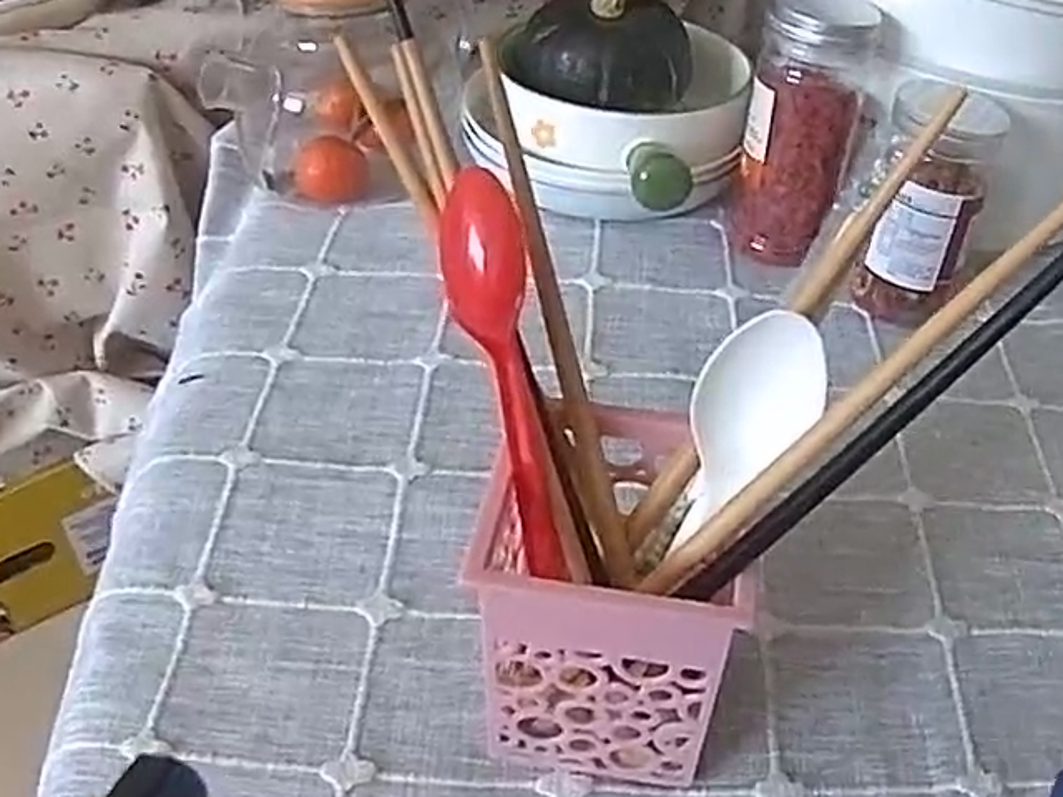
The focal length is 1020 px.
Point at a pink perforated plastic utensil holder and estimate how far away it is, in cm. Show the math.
Location: (600, 684)
Opposite edges: (477, 598), (717, 691)
Size in pixels = sqrt((717 - 477)^2 + (691 - 598)^2) = 257 px
Physical size ≈ 7.3 cm
Distance from the camera = focal length * physical size / size in pixels = 1020 * 7.3 / 257 = 29.0 cm
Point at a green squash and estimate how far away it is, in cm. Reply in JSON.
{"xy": [608, 47], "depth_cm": 51.8}
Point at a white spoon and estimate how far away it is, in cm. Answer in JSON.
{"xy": [756, 400], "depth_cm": 27.2}
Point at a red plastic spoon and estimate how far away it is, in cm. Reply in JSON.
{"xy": [480, 228], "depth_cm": 24.9}
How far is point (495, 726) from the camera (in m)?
0.313
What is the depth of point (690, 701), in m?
0.290
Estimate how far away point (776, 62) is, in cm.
47.2
